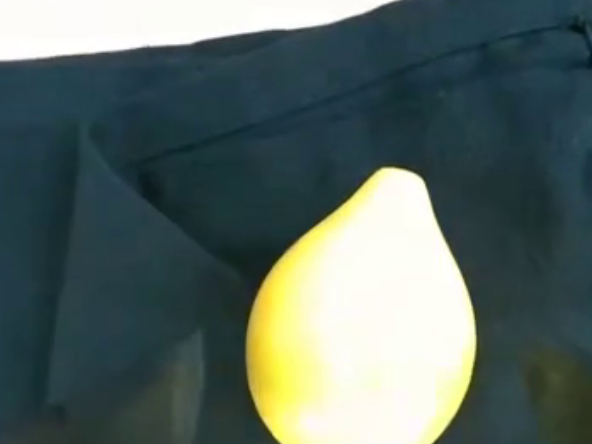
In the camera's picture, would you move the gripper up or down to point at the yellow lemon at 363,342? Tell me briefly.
Looks like up.

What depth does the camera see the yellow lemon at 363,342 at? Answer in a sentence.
I'd estimate 9.2 cm.

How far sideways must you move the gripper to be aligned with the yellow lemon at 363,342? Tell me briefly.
0.4 cm to the left.

